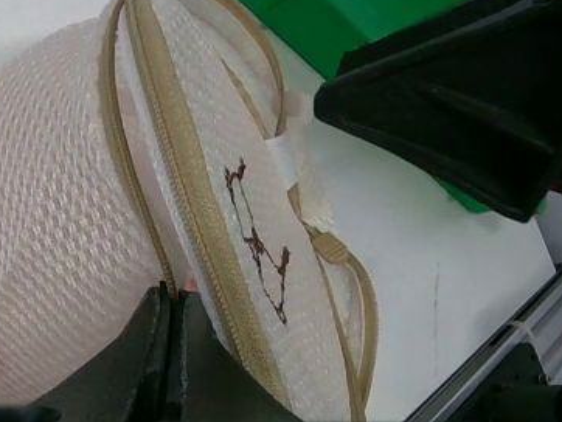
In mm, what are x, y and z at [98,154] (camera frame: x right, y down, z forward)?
(-45, -14, 146)

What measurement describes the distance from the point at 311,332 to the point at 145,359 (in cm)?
10.9

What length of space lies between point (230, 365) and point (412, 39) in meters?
0.179

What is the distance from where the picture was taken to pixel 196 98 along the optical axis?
157 millimetres

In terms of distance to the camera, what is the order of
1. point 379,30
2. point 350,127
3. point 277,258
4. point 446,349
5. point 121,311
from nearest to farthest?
point 121,311 → point 277,258 → point 350,127 → point 446,349 → point 379,30

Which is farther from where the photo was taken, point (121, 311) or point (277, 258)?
point (277, 258)

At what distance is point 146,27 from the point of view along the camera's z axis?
0.481ft

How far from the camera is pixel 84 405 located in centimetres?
7.5

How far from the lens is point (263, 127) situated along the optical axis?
0.241 m

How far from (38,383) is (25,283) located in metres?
0.032

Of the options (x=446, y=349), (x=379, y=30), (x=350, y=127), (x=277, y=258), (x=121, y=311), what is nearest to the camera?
(x=121, y=311)

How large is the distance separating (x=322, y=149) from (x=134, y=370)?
0.398 meters

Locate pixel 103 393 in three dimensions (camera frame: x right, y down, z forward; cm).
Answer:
(-2.4, 2.5, 8.0)

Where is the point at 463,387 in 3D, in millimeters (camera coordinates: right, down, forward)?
(148, 145, 518)

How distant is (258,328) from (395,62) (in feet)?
0.365

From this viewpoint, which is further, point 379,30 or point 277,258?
point 379,30

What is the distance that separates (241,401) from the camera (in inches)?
3.16

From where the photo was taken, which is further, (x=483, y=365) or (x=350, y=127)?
(x=483, y=365)

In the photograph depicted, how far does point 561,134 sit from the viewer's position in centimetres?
19.4

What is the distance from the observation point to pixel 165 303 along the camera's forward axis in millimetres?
128

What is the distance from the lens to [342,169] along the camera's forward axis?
0.489 m

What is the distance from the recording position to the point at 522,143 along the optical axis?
0.657ft
